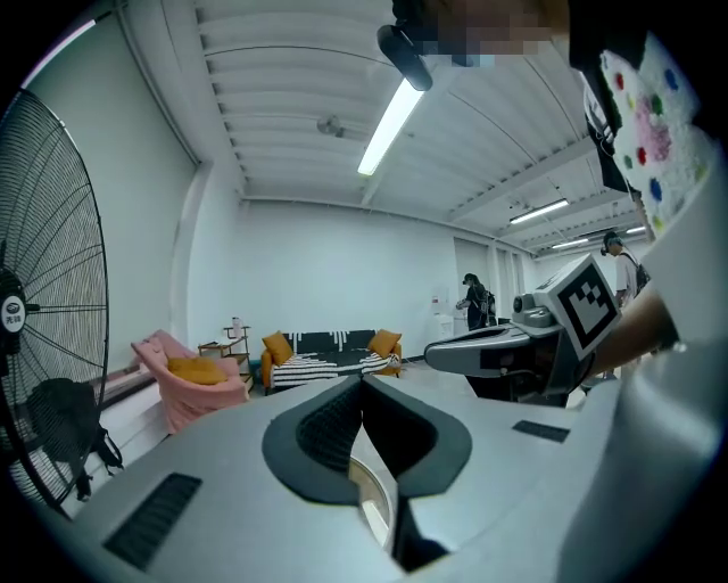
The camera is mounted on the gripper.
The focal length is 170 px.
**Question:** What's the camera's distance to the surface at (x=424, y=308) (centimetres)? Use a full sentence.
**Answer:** From the lens, the surface at (x=424, y=308) is about 307 centimetres away.

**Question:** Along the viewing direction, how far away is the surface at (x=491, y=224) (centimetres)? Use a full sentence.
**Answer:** The depth of the surface at (x=491, y=224) is 349 centimetres.

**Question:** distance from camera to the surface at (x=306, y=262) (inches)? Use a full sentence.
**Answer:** In this image, the depth of the surface at (x=306, y=262) is roughly 101 inches.

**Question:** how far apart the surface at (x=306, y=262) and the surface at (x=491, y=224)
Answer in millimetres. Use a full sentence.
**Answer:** Taking depth into account, the surface at (x=306, y=262) and the surface at (x=491, y=224) are 4357 millimetres apart.

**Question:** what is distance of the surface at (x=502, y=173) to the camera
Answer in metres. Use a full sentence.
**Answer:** The surface at (x=502, y=173) lies at roughly 1.82 metres from the camera.

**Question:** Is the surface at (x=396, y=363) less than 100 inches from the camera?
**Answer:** Yes.

